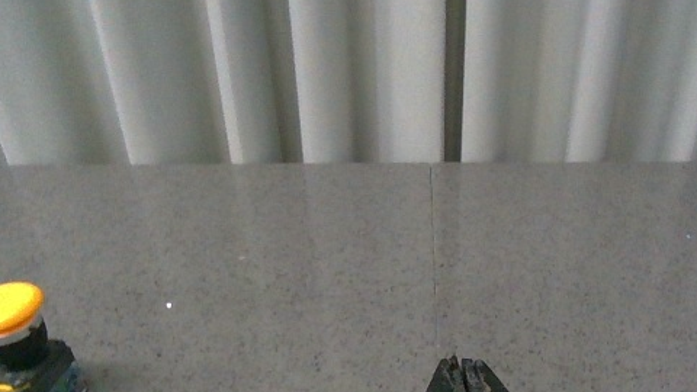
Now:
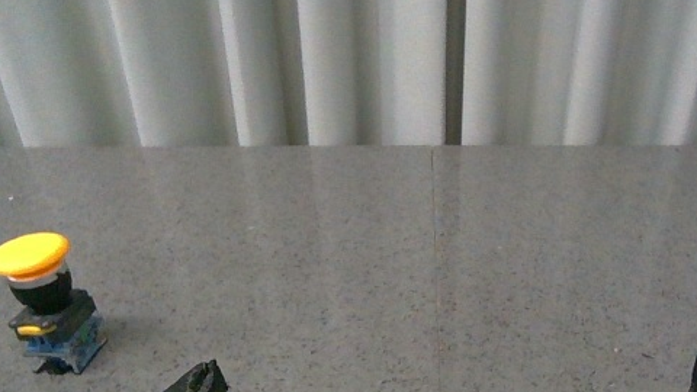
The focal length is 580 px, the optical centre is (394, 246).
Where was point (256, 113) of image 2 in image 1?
[248, 129]
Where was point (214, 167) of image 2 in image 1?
[204, 187]
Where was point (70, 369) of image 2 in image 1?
out of view
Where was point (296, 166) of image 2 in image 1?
[290, 186]
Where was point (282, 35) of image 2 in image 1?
[275, 47]
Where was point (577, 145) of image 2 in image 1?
[580, 163]
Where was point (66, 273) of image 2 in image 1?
[40, 326]
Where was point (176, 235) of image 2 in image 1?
[163, 266]
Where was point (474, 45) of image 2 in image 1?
[474, 59]
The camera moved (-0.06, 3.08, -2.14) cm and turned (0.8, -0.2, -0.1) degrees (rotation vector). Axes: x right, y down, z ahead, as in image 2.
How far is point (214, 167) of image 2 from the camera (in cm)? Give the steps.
Same point in image 1: (204, 187)
Lens distortion: small
With the camera's turn undone = (204, 187) rotated by (-0.8, 0.2, 0.1) degrees = (207, 195)
Disparity in y = 195 - 167 = 28 px
Pixels from centre = 195 - 246 = -51 px
Depth = (focal length * move down - pixels from centre * move ahead) / disparity = (580 * 3.08 - (-51) * (-2.14)) / 28 = (1786.4 - 109.14) / 28 = 1677.26 / 28 = 59.9 cm
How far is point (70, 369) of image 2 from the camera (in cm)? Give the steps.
Same point in image 1: out of view, so can't triangulate
Estimated depth: about 33.8 cm
